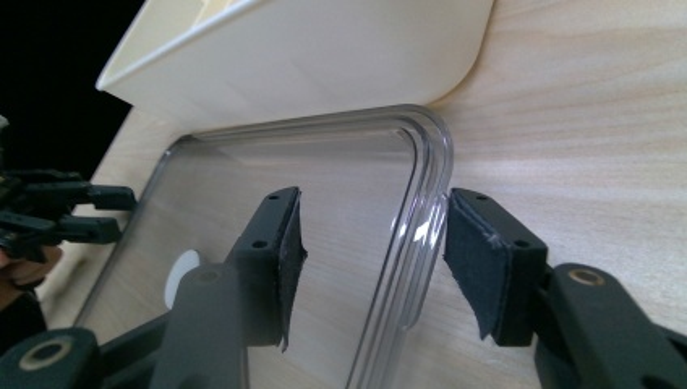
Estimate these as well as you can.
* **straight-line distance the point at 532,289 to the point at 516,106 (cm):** 8.1
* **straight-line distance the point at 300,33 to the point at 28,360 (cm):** 11.8
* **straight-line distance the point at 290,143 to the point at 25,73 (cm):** 104.3
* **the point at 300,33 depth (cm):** 12.8
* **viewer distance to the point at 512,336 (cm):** 7.3
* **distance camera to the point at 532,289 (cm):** 6.9
